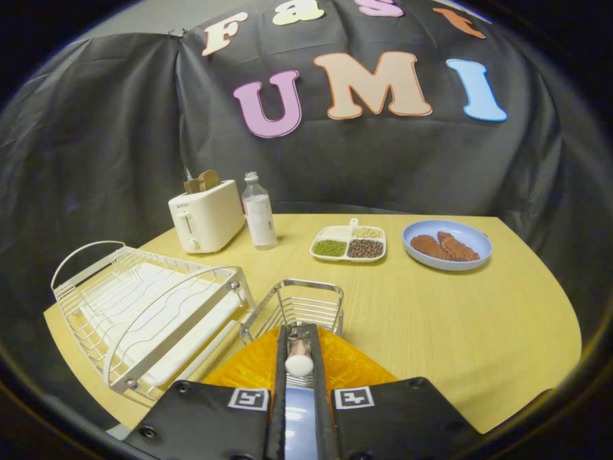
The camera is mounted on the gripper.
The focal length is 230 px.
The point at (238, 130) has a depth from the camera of 31 inches.
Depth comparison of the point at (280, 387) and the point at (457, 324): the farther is the point at (457, 324).
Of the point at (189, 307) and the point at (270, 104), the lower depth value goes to the point at (189, 307).
